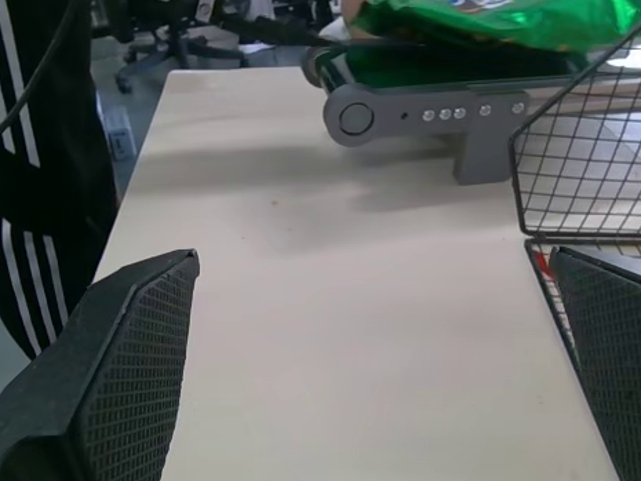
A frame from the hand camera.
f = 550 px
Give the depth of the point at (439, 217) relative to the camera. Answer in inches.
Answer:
around 14 in
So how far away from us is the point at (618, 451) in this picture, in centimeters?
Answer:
around 8 cm
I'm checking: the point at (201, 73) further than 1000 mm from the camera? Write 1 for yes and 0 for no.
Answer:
0
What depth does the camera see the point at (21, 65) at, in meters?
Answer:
around 0.65 m
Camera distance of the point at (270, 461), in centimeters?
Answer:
around 22 cm
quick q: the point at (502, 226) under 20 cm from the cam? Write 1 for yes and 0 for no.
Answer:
0
